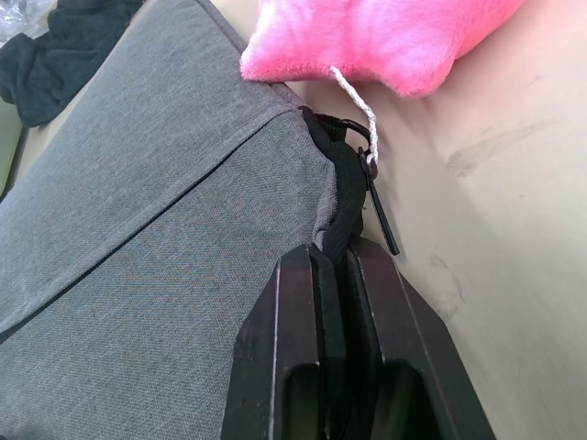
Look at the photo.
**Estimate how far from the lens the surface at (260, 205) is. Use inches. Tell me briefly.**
The depth of the surface at (260, 205) is 4.3 inches.

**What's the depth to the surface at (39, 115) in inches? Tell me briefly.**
The surface at (39, 115) sits 19.8 inches from the camera.

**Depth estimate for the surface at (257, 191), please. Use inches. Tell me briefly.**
The estimated depth of the surface at (257, 191) from the camera is 4.4 inches.

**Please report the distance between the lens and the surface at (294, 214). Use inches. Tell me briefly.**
The camera sees the surface at (294, 214) at a depth of 4.0 inches.

